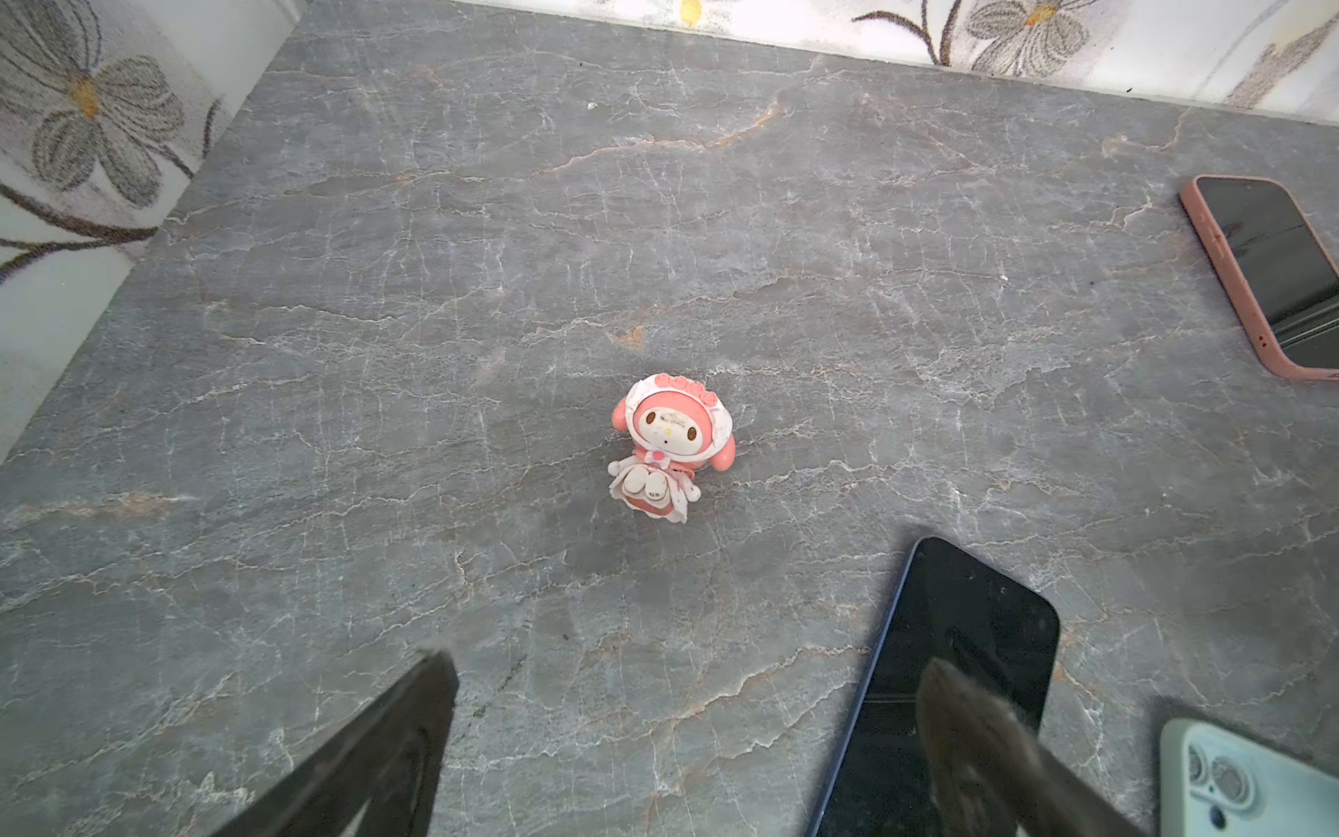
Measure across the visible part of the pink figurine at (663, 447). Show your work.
Actual span: about 6.0 cm
Edges: (620, 499), (710, 392)
Span in pixels = sqrt((710 - 620)^2 + (499 - 392)^2) = 140 px
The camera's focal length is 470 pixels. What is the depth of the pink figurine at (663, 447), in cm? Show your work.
Distance = focal length * actual span / span in pixels = 470 * 6.0 / 140 = 20.1 cm
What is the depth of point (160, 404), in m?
0.23
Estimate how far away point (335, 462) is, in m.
0.23
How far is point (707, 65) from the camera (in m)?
0.36
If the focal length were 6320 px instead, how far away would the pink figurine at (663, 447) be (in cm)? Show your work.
Distance = focal length * actual span / span in pixels = 6320 * 6.0 / 140 = 270.9 cm
